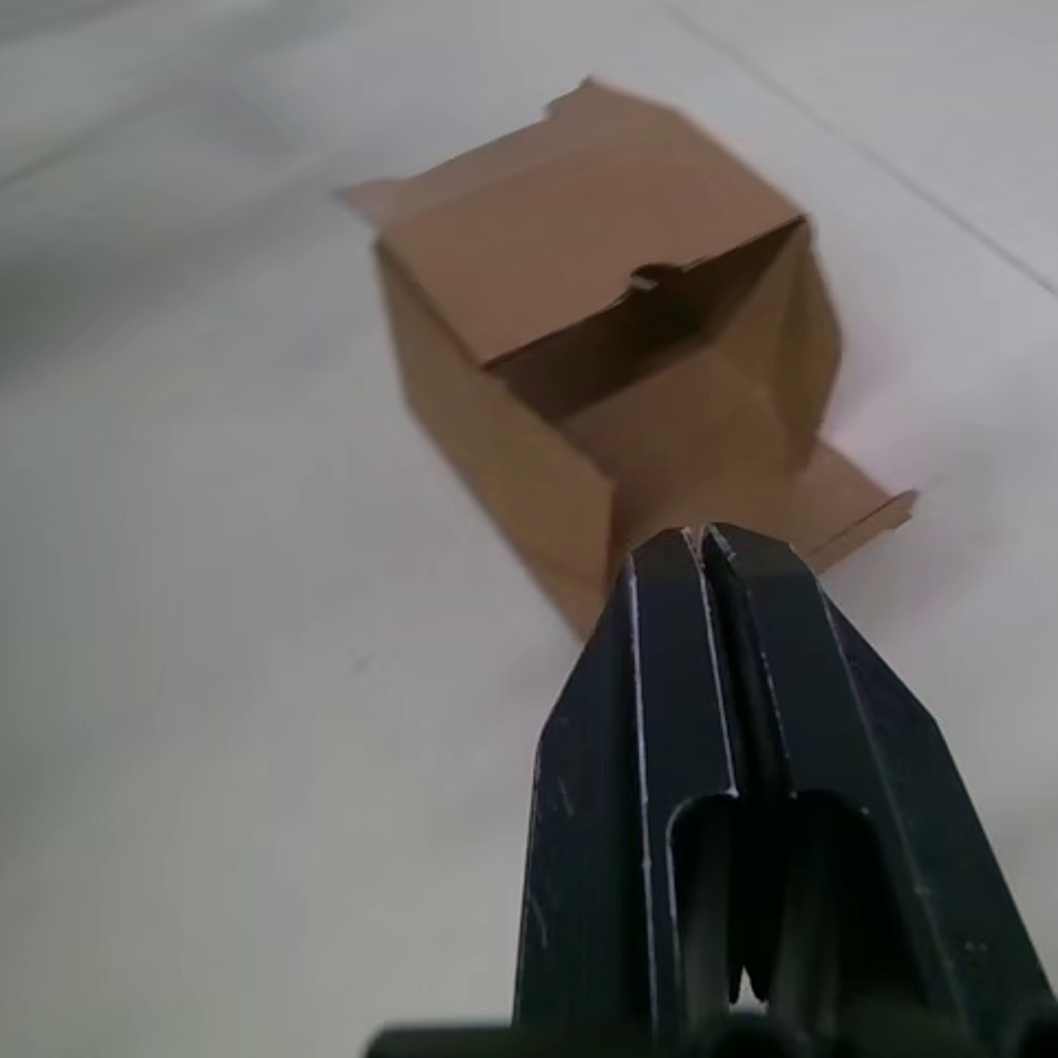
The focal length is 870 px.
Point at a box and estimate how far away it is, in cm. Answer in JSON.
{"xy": [569, 303], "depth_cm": 22.7}
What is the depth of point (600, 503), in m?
0.217
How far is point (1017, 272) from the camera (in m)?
0.345
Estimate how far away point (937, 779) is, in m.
0.062
